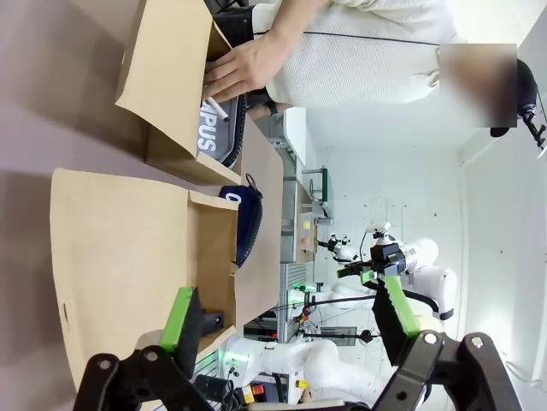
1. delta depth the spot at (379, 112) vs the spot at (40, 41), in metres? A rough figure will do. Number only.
2.6
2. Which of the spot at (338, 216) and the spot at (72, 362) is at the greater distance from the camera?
spot at (338, 216)
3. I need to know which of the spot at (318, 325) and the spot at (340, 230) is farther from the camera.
spot at (340, 230)
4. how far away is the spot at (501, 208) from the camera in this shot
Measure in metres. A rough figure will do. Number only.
2.5
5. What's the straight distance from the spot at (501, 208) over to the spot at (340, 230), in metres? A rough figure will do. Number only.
1.8
